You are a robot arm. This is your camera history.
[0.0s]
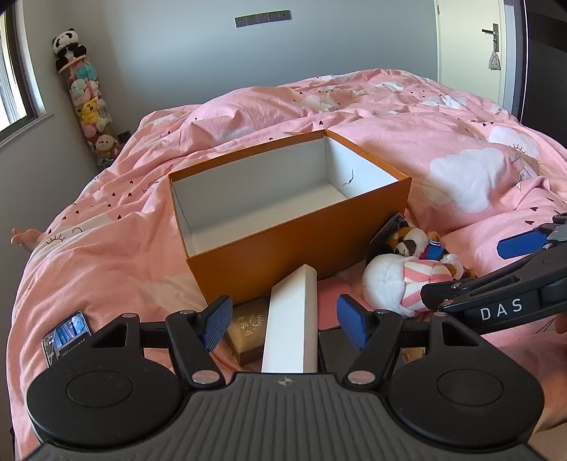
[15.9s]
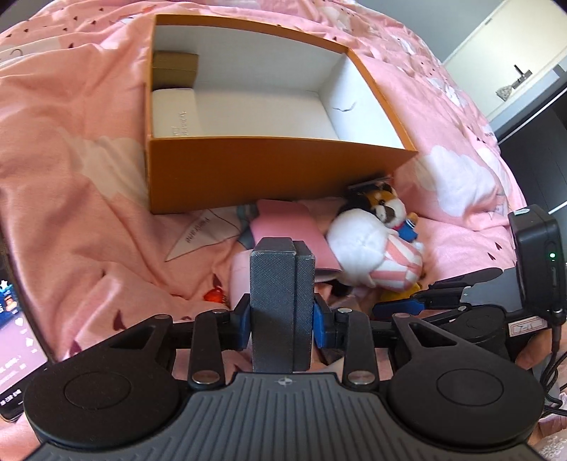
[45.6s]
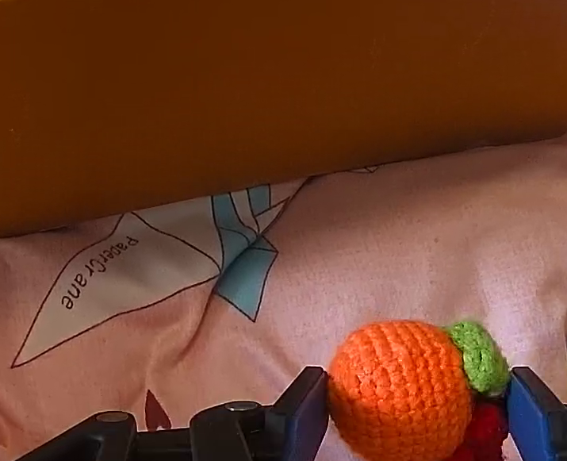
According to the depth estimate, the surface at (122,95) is 16.6cm from the camera.
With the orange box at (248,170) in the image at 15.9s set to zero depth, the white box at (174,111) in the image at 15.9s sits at 4.1cm.
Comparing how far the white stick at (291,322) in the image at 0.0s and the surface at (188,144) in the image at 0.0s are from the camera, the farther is the surface at (188,144) in the image at 0.0s.
